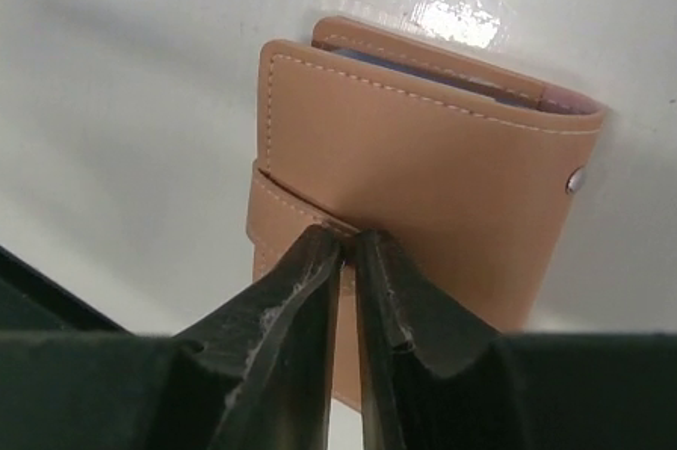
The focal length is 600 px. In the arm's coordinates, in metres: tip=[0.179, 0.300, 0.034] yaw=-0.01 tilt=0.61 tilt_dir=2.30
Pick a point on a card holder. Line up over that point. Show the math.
Card holder: pixel (449, 151)
Going straight down, the gripper lands at: (351, 233)
Offset right in the image ≈ 0.024 m
Offset up in the image ≈ 0.026 m
Image right, in the arm's axes = (cos(yaw), sin(yaw)) = (cos(-0.01), sin(-0.01)) = (1.000, -0.010)
Image up, in the arm's axes = (-sin(yaw), cos(yaw)) = (0.010, 1.000)
Move = offset right · image right + offset up · image up = 0.024 · (1.000, -0.010) + 0.026 · (0.010, 1.000) = (0.024, 0.026) m
New position = tip + move = (0.179, 0.300) + (0.024, 0.026) = (0.203, 0.326) m
Length of the move = √(0.024² + 0.026²) = 0.035 m
Already lined up (within 0.02 m)? 0.035 ≥ 0.02, so no
